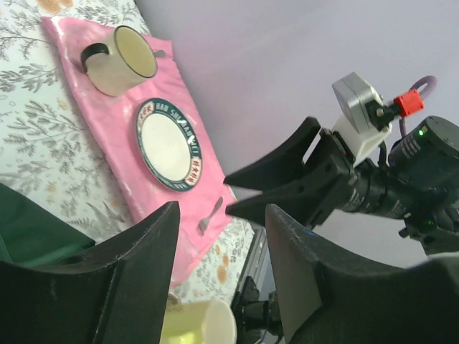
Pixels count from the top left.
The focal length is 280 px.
How far left or right of the fingertips is the mug at pixel x=118, y=50 in cm? -> Left 15.7 cm
How far is the mug at pixel x=118, y=50 beyond where the jaws currently end, along the gripper axis in cm? -> 32.6 cm
